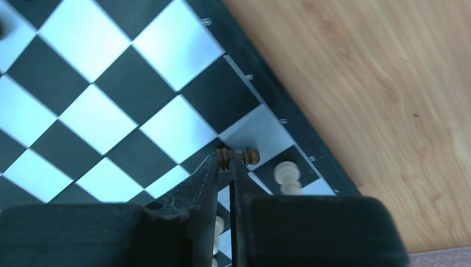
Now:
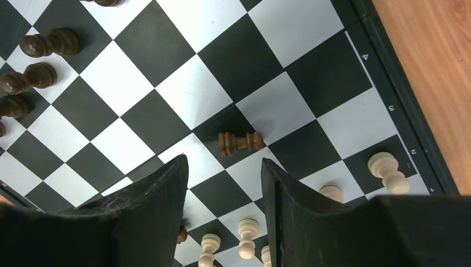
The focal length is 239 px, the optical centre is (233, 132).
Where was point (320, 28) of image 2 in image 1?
[203, 53]
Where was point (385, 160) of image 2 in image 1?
[286, 169]
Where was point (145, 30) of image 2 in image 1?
[38, 63]
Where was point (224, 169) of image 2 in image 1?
[145, 188]
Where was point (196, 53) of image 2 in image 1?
[93, 83]
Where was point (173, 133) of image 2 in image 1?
[87, 158]
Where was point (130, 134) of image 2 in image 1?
[45, 162]
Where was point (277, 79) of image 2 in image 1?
[174, 102]
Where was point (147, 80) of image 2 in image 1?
[51, 110]
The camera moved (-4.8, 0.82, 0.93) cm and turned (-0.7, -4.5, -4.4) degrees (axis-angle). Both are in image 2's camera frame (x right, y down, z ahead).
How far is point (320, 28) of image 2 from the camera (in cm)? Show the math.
In image 1: (203, 53)
Lens distortion: small
With the camera's turn undone = (203, 53) rotated by (0.7, 4.5, 4.4) degrees = (228, 49)
Parallax in x = 228 − 320 = -92 px
Pixels from centre = 228 − 233 = -5 px
Depth = (focal length × move right − pixels from centre × move ahead) / parallax = (239 × (-4.8) − (-5) × 0.93) / (-92) = (-1147.2 − (-4.65)) / (-92) = -1142.55 / (-92) = 12.4 cm
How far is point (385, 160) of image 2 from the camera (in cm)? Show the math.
In image 1: (286, 169)
Lens distortion: small
With the camera's turn undone = (286, 169) rotated by (0.7, 4.5, 4.4) degrees = (303, 171)
Parallax in x = 303 − 385 = -82 px
Pixels from centre = 303 − 233 = 70 px
Depth = (focal length × move right − pixels from centre × move ahead) / parallax = (239 × (-4.8) − 70 × 0.93) / (-82) = (-1147.2 − 65.1) / (-82) = -1212.3 / (-82) = 14.8 cm
